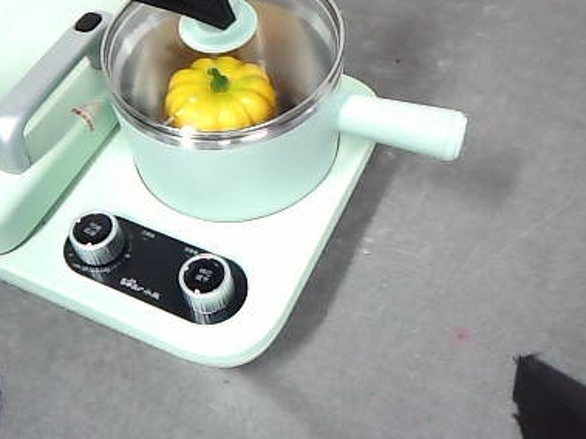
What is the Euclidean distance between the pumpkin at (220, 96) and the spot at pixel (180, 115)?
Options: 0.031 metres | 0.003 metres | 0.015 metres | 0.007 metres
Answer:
0.031 metres
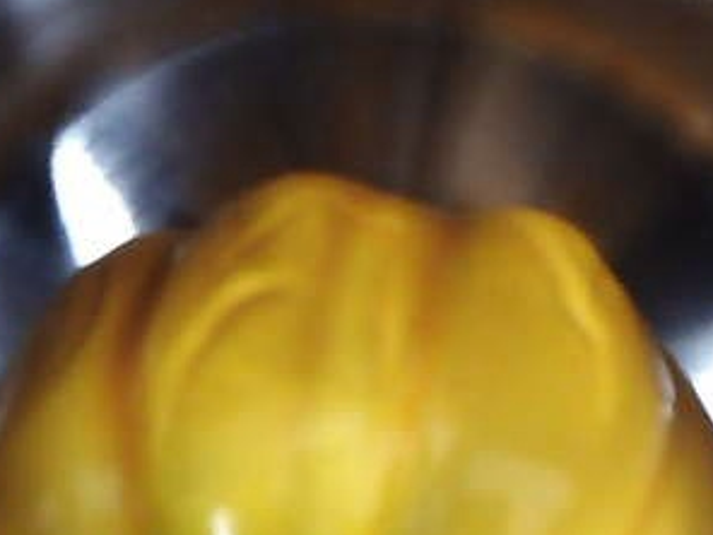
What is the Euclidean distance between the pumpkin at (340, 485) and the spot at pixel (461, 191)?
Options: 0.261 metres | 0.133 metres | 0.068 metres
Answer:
0.068 metres
